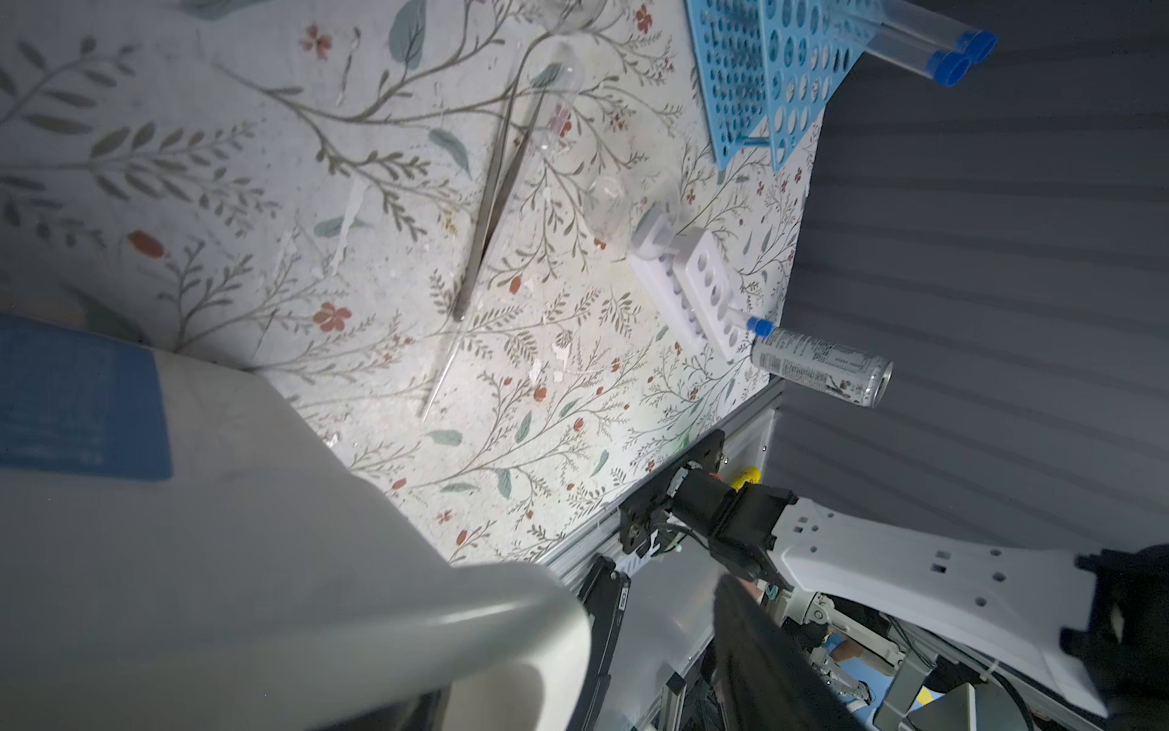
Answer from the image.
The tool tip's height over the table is 16.6 cm.
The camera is 21.2 cm above the table.
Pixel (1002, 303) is 21.4 cm above the table.
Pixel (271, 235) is 0.0 cm above the table.
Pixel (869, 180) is 4.7 cm above the table.
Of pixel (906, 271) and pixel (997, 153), pixel (997, 153) is higher.
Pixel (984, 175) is 15.7 cm above the table.
